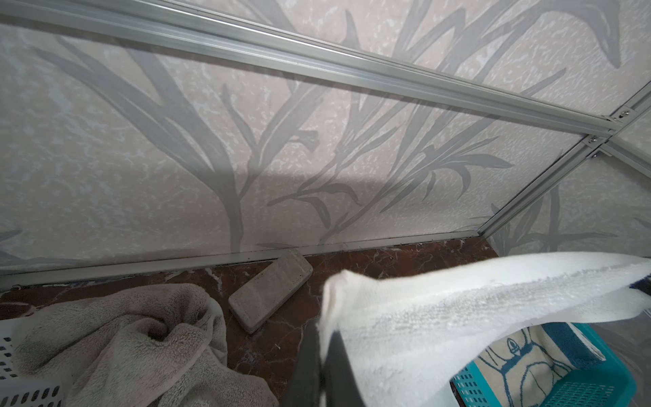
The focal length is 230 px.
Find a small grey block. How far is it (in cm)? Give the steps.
Pixel: (270, 289)
Opposite edges: (258, 274), (283, 303)
Apparent size = √((283 − 258)² + (303 − 274)²) = 38 px
Real size ≈ 6.9 cm
Depth = focal length × real size ÷ apparent size = 230 × 6.9 ÷ 38 = 41.8 cm
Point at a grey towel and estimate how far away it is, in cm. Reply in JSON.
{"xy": [132, 348], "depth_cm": 20.9}
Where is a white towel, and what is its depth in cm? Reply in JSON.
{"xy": [417, 325], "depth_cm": 13.0}
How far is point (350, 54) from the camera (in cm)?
28.0
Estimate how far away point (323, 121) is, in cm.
34.5
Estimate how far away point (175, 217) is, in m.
0.40
